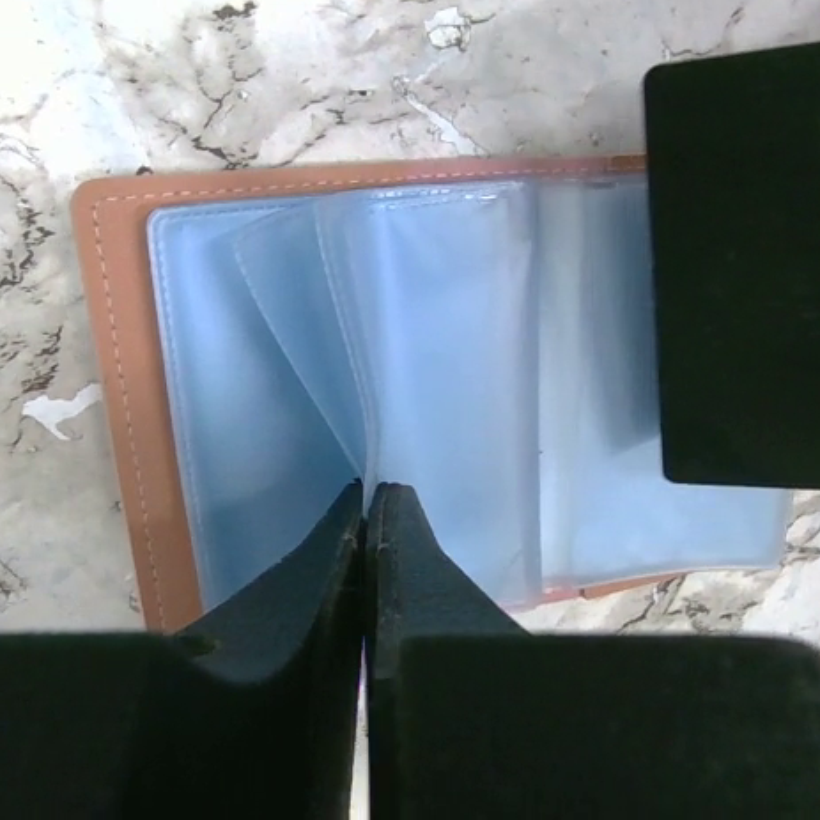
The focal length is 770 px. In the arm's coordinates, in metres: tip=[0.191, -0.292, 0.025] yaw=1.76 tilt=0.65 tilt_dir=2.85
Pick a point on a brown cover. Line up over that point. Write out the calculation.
Brown cover: at (114, 201)
Going straight down, the gripper lands at: (356, 477)
Gap right in the picture ≈ -0.041 m
Gap up in the picture ≈ 0.057 m
Picture right, in the arm's axes = (cos(yaw), sin(yaw)) = (cos(1.76), sin(1.76)) = (-0.188, 0.982)
Picture up, in the arm's axes = (-sin(yaw), cos(yaw)) = (-0.982, -0.188)
Move = gap right × picture right + gap up × picture up = -0.041 × (-0.188, 0.982) + 0.057 × (-0.982, -0.188) = (-0.048, -0.051) m
New position = tip + move = (0.191, -0.292) + (-0.048, -0.051) = (0.143, -0.343) m
Distance to move = √((-0.048)² + (-0.051)²) = 0.070 m
Already lined up (within 0.02 m)? 0.070 ≥ 0.02, so no
